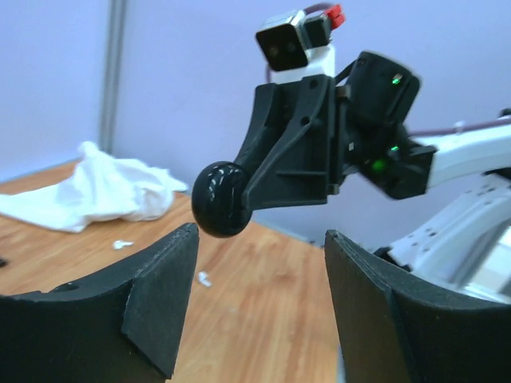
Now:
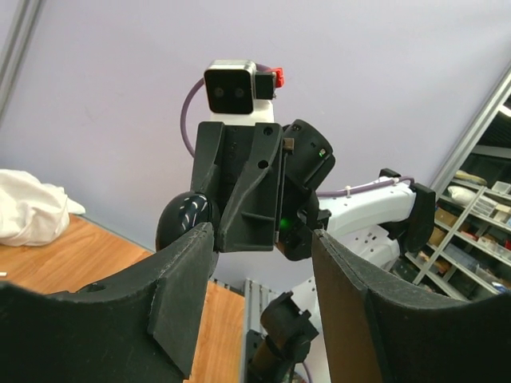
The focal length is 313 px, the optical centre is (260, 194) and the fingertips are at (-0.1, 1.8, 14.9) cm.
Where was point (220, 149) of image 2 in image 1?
[274, 110]
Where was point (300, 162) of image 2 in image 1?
[374, 98]
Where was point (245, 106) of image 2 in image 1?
[300, 59]
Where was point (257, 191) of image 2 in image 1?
[305, 147]
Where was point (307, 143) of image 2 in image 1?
[376, 75]
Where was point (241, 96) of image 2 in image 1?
[293, 51]
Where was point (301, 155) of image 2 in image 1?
[372, 90]
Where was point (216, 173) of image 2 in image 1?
[270, 135]
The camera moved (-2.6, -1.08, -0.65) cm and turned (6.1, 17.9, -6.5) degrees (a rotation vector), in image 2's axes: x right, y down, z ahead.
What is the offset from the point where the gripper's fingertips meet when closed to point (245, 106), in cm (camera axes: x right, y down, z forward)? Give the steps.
In image 1: (300, 59)
Lens distortion: small
With the camera's turn undone = (300, 59) rotated by (-6.1, -17.9, 6.5) degrees = (215, 96)
Shift in x = 215 - 245 = -30 px
Pixels from centre = 215 - 260 = -45 px
Depth = (focal length · move right - pixels from centre · move ahead) / shift = (313 · (-2.6) - (-45) · (-0.65)) / (-30) = (-813.8 - 29.25) / (-30) = -843.05 / (-30) = 28.1 cm
Right of the camera = (x - centre x) · depth / focal length = (245 - 260) · 28.1 / 313 = -1.3 cm
Down from the camera = (y - centre y) · depth / focal length = (106 - 194) · 28.1 / 313 = -7.9 cm
From the fingertips = (right, down, depth) - fingertips = (-1.3, -7.9, 28.1) - (-0.1, 1.8, 14.9) = (-1.2, -9.7, 13.2) cm
Is that point where the fingertips would close? no
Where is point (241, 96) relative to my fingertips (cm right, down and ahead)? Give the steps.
In image 1: (293, 51)
Lens distortion: small
With the camera's turn undone = (293, 51) rotated by (-6.1, -17.9, 6.5) degrees = (209, 88)
Shift in x = 209 - 241 = -32 px
Pixels from centre = 209 - 260 = -51 px
Depth = (focal length · move right - pixels from centre · move ahead) / shift = (313 · (-2.6) - (-51) · (-0.65)) / (-32) = (-813.8 - 33.15) / (-32) = -846.95 / (-32) = 26.5 cm
Right of the camera = (x - centre x) · depth / focal length = (241 - 260) · 26.5 / 313 = -1.6 cm
Down from the camera = (y - centre y) · depth / focal length = (96 - 194) · 26.5 / 313 = -8.3 cm
From the fingertips = (right, down, depth) - fingertips = (-1.6, -8.3, 26.5) - (-0.1, 1.8, 14.9) = (-1.5, -10.1, 11.6) cm
Is that point where the fingertips would close? no
